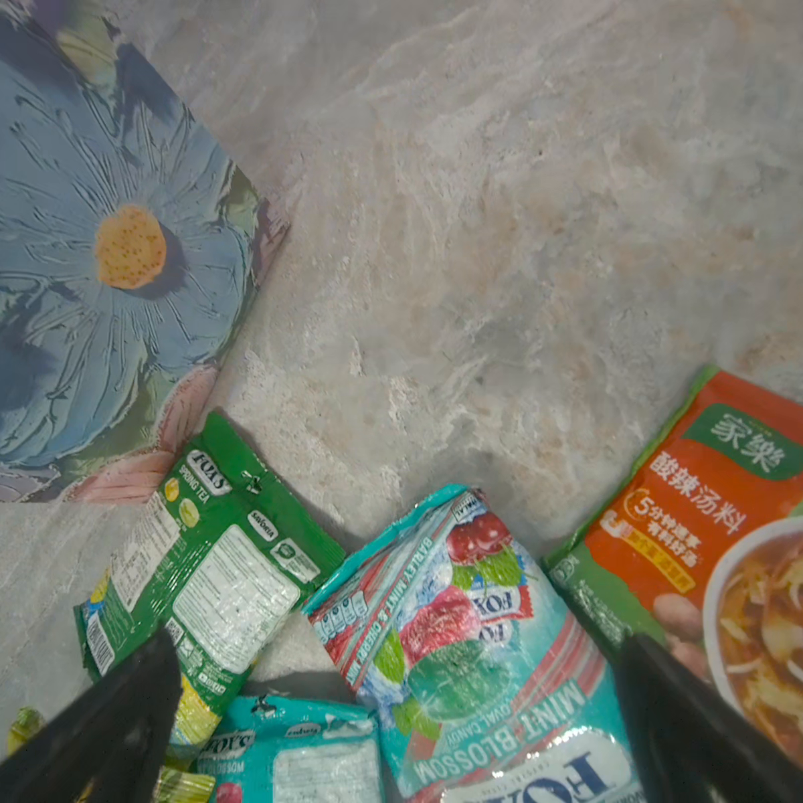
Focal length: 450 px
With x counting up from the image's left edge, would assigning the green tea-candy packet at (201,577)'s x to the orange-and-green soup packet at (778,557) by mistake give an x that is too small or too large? Too small.
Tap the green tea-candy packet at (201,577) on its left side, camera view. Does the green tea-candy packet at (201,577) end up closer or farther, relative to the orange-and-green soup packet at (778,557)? Closer.
